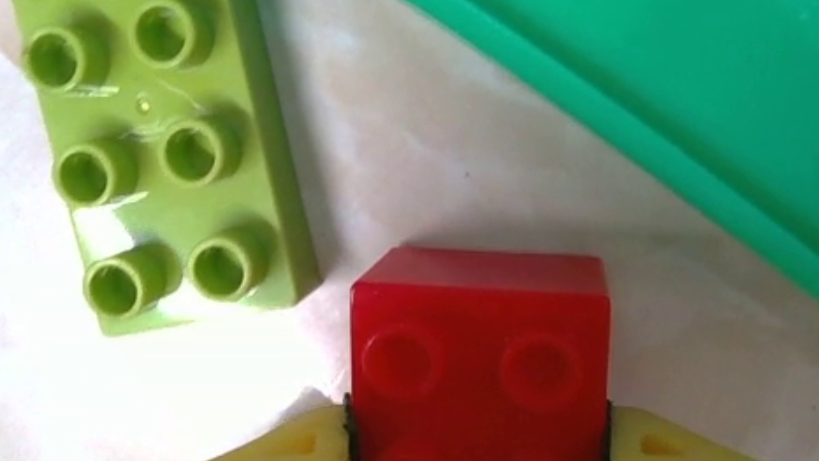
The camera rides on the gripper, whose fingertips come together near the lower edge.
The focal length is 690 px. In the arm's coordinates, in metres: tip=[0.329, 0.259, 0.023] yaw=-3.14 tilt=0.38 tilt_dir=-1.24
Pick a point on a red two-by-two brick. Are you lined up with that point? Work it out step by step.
Red two-by-two brick: pixel (480, 358)
Where the gripper would land: (481, 450)
Gap right in the picture ~ 0.002 m
Gap up in the picture ~ 0.017 m
Picture right, in the arm's axes = (cos(yaw), sin(yaw)) = (cos(-3.14), sin(-3.14)) = (-1.000, -0.002)
Picture up, in the arm's axes = (-sin(yaw), cos(yaw)) = (0.002, -1.000)
Move = gap right * picture right + gap up * picture up = 0.002 * (-1.000, -0.002) + 0.017 * (0.002, -1.000) = (-0.002, -0.017) m
Target = tip + move = (0.329, 0.259) + (-0.002, -0.017) = (0.327, 0.242) m
Distance to move = sqrt((-0.002)**2 + (-0.017)**2) = 0.017 m
Lined up (within 0.02 m)? 0.017 < 0.02, so yes
